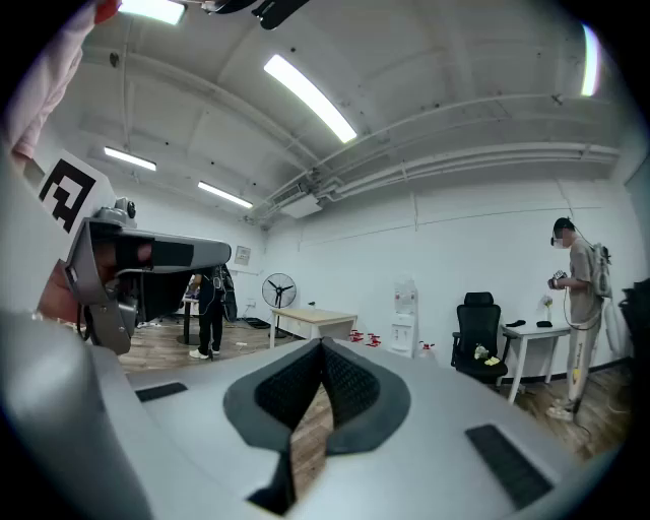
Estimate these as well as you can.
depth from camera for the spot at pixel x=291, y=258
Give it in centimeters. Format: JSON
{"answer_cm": 371}
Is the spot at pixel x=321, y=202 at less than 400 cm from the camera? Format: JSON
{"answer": true}
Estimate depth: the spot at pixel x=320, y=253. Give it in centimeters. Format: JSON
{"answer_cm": 314}
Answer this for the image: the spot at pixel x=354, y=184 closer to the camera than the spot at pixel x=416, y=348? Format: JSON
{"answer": false}
